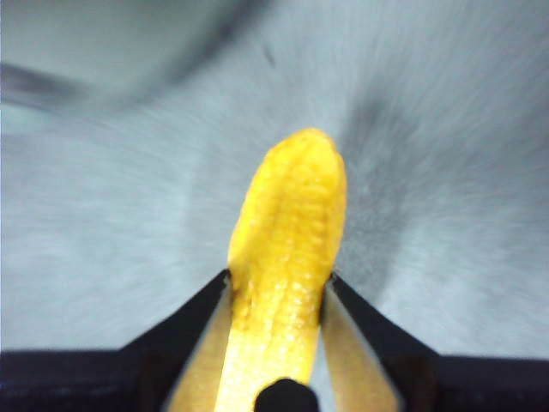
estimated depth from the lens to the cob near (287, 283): 11.6 cm
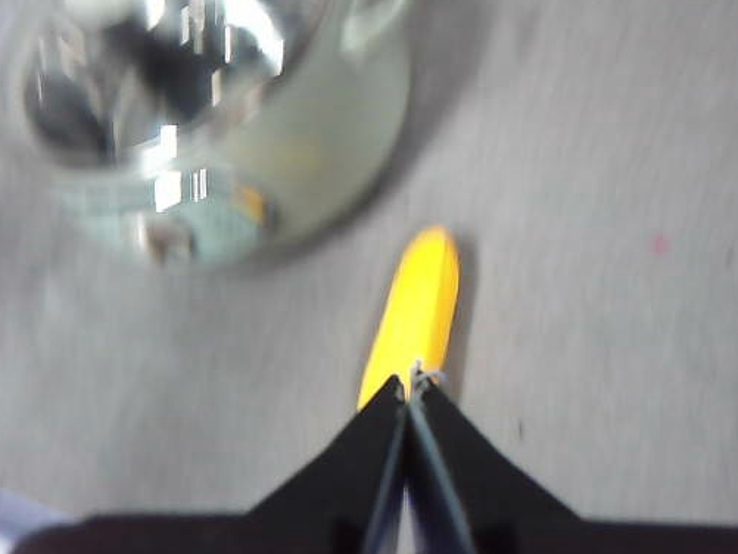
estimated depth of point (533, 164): 41.5 cm
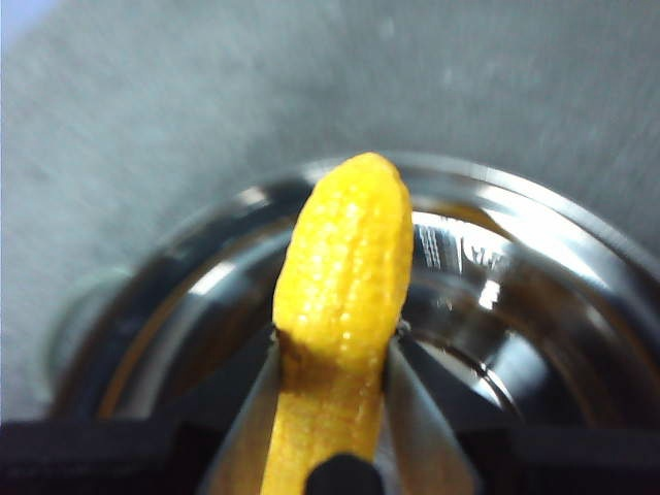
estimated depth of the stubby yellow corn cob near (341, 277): 11.3 cm
